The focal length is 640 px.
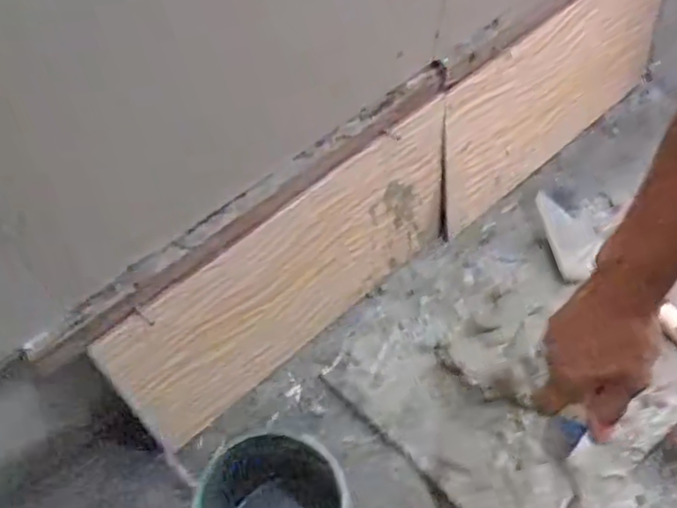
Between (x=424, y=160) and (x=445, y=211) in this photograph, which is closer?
(x=424, y=160)

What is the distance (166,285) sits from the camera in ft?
2.539

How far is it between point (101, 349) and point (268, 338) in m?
0.284

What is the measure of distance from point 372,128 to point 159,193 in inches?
13.46

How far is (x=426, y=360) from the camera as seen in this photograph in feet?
3.327

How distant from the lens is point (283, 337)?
3.291ft

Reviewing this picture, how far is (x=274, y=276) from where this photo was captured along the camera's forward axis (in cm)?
91.2

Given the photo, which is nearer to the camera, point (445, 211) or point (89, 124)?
point (89, 124)

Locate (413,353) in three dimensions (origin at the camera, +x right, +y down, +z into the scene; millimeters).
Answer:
(121, 162, 1024)

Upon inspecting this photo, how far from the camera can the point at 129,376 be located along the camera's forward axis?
2.648ft

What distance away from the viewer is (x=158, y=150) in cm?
61.1

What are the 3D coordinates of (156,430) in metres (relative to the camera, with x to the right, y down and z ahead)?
(-0.260, 0.252, 0.889)

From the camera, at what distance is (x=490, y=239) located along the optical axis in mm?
1179

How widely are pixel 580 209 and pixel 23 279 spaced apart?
101.3 cm

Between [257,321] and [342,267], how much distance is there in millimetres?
168

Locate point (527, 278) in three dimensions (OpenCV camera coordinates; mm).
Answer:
(320, 43, 1089)

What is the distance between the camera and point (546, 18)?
1039mm

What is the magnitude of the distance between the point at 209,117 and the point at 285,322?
0.442 metres

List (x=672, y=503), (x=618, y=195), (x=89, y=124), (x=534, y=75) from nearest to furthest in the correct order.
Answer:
(x=89, y=124)
(x=672, y=503)
(x=534, y=75)
(x=618, y=195)

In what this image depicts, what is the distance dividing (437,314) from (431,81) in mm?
368

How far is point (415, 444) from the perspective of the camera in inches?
37.23

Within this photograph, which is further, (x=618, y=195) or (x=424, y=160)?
(x=618, y=195)

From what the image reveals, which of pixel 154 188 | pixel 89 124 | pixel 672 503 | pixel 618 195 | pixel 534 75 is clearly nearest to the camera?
pixel 89 124
